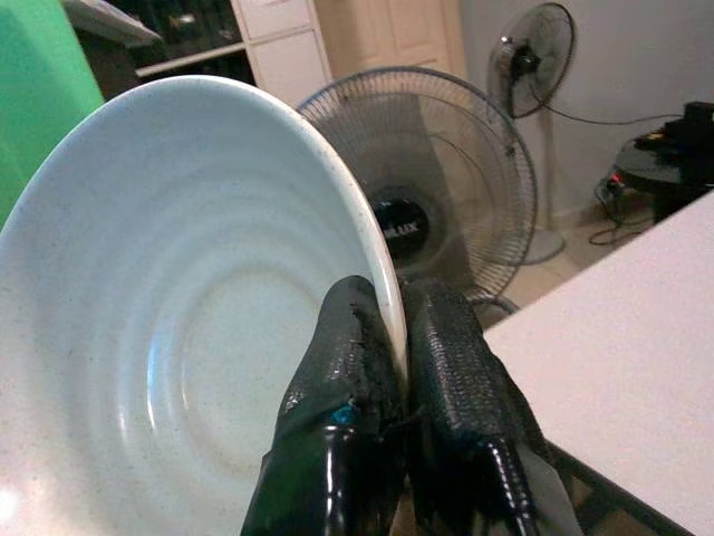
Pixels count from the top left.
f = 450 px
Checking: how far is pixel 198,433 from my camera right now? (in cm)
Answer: 14.8 cm
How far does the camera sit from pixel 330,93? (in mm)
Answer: 647 mm
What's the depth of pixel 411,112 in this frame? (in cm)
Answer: 65.3 cm
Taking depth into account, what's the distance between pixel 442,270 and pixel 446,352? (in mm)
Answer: 651 mm
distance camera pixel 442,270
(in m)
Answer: 0.705 m
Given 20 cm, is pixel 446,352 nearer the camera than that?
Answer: yep
